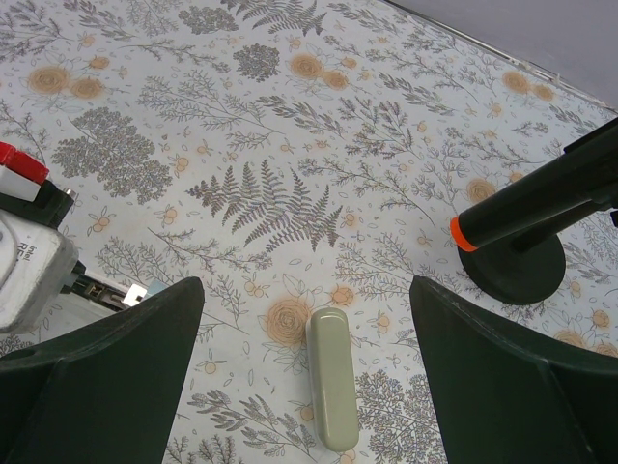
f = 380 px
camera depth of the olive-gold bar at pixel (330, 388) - 283 millimetres
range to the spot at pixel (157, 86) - 423 millimetres
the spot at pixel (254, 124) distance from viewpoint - 422 millimetres
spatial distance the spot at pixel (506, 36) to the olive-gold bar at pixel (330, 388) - 547 millimetres
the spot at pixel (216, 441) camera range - 296 millimetres
